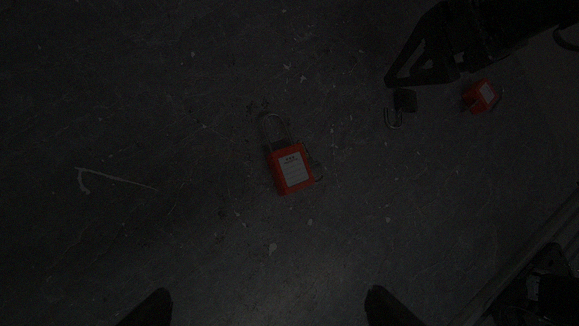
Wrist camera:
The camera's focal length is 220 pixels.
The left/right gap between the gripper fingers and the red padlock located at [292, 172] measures 2.7 centimeters right.
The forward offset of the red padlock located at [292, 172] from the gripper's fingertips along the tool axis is 14.8 centimeters.
